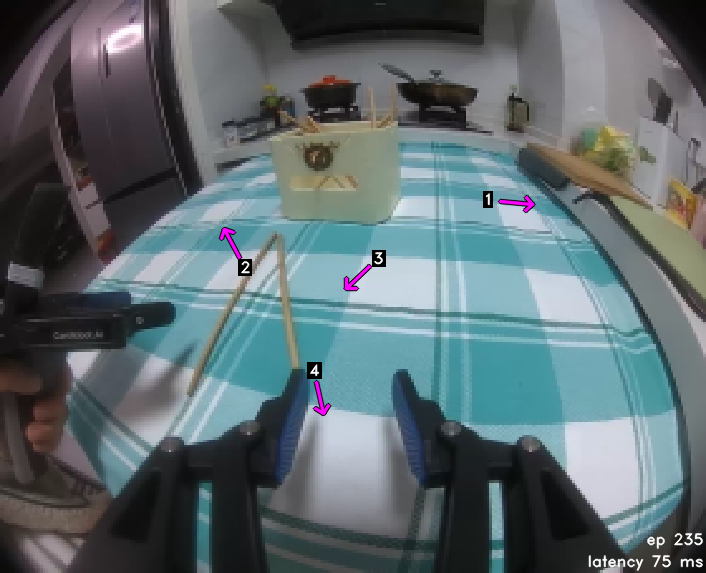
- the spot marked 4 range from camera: 0.163m.
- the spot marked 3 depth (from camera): 0.252m.
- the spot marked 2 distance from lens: 0.387m.
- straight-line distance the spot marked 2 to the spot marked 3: 0.258m.
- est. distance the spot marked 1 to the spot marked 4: 0.465m.
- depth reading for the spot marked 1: 0.370m.
